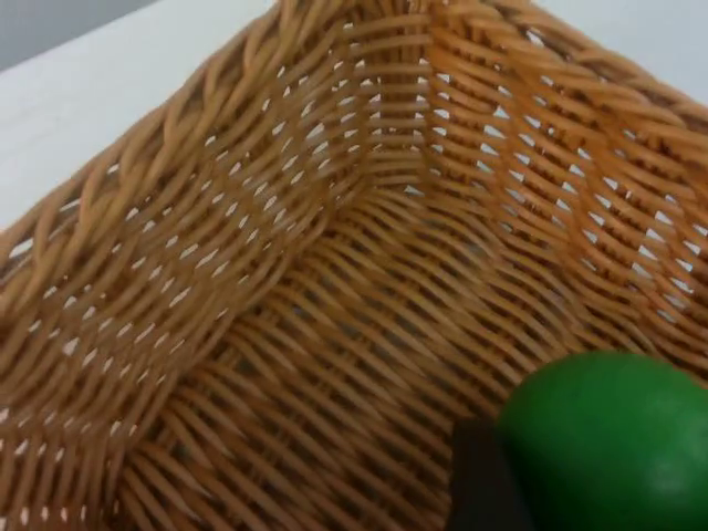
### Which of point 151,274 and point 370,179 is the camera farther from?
point 370,179

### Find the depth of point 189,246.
~16.8 cm

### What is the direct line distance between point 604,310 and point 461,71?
~7.6 cm

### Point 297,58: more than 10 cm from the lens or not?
yep

